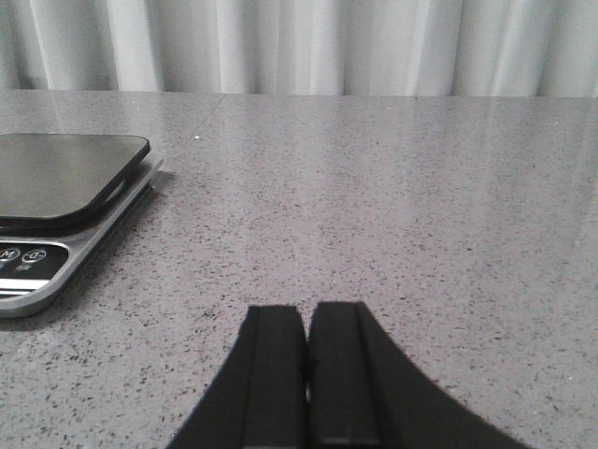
Question: What's the distance to point (419, 296) from the camera position? (in centimetres)
Answer: Approximately 25.4 centimetres.

Question: What is the true 3D distance from point (153, 313) to point (419, 296)? (in centimetres)
Answer: Looks like 14.3 centimetres.

Question: For my depth test, please say which of point (348, 187) and point (288, 329) is the farther object.
Answer: Probably point (348, 187).

Question: does the camera sit more than 60 centimetres from point (532, 199)
Reply YES or NO.
Answer: NO.

Question: Give the 3D distance separating point (190, 174) and point (131, 279). (in centimetres)
Answer: roughly 15.6 centimetres

Question: How far off is point (190, 174) from whoever took this picture? (in centimetres)
Answer: Close to 40.6 centimetres.

Question: More than 36 centimetres between the camera and point (153, 313)? Reply YES or NO.
Answer: NO.

Question: Quick one: depth of point (131, 279)? (in centimetres)
Answer: Estimated at 26.8 centimetres.

